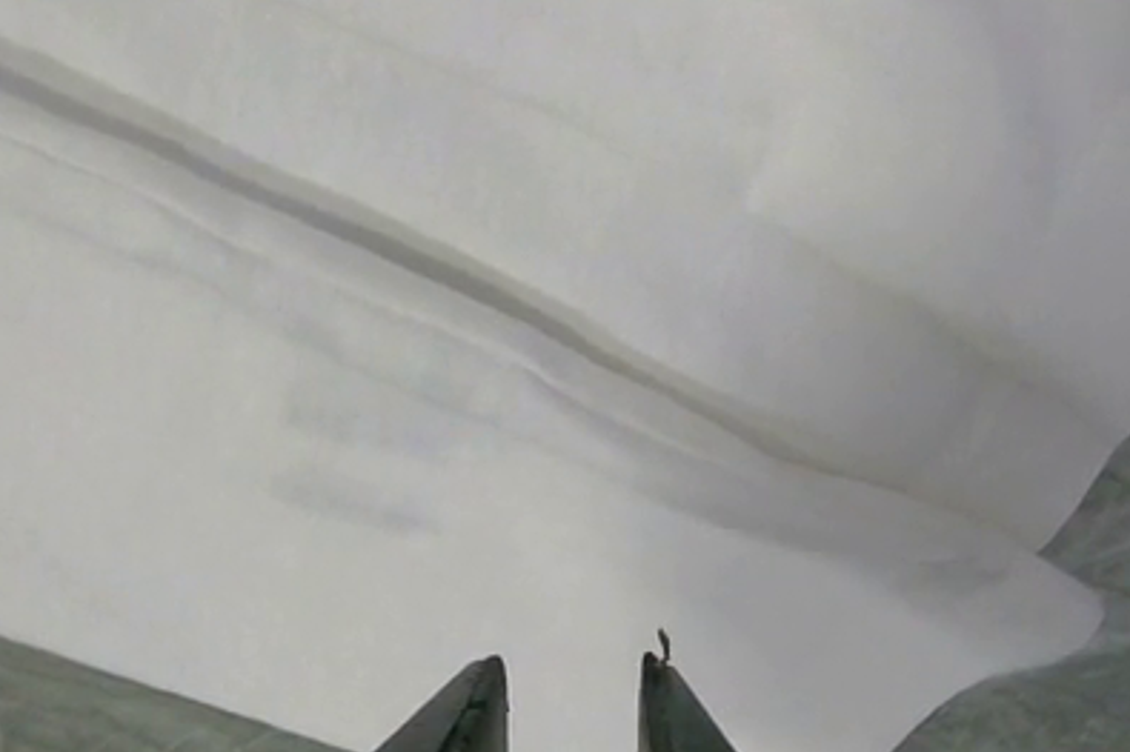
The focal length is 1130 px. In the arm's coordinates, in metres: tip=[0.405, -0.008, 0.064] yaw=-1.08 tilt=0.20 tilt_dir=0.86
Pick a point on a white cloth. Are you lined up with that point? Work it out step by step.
White cloth: at (273, 293)
Spot straight below the gripper: (601, 462)
Gap right in the picture: about -0.050 m
Gap up in the picture: about 0.029 m
Picture right, in the arm's axes = (cos(yaw), sin(yaw)) = (cos(-1.08), sin(-1.08)) = (0.471, -0.882)
Picture up, in the arm's axes = (-sin(yaw), cos(yaw)) = (0.882, 0.471)
Move = gap right * picture right + gap up * picture up = -0.050 * (0.471, -0.882) + 0.029 * (0.882, 0.471) = (0.002, 0.058) m
New position = tip + move = (0.405, -0.008) + (0.002, 0.058) = (0.407, 0.050) m
Distance to move = sqrt(0.002^2 + 0.058^2) = 0.058 m
Lined up (within 0.02 m)? 0.058 >= 0.02, so no
